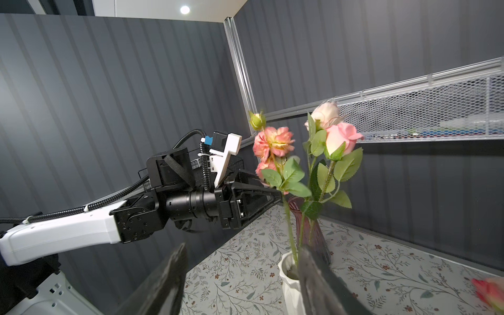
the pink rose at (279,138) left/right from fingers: right: 68 mm
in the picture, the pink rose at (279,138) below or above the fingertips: above
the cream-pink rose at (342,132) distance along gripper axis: 192 mm
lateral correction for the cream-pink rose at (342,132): right
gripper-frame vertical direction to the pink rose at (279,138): down
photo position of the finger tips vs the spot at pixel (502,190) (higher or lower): lower
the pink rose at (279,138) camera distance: 314 mm
